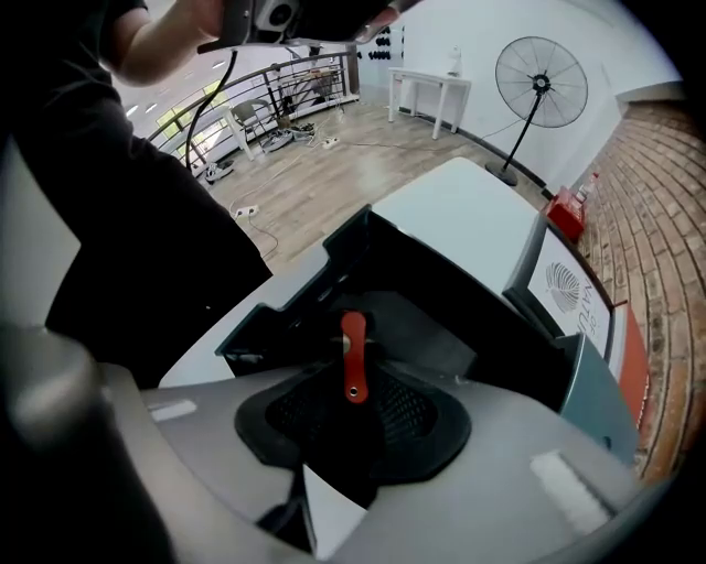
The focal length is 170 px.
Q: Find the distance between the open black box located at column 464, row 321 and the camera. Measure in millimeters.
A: 104 millimeters
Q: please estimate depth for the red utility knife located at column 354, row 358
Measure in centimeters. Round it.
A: 10 centimeters
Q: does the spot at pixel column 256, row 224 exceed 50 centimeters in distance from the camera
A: Yes
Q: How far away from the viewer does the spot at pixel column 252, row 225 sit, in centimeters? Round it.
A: 113 centimeters
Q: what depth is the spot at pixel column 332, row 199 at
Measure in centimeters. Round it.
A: 118 centimeters
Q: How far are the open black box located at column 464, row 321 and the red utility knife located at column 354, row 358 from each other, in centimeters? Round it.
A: 8 centimeters
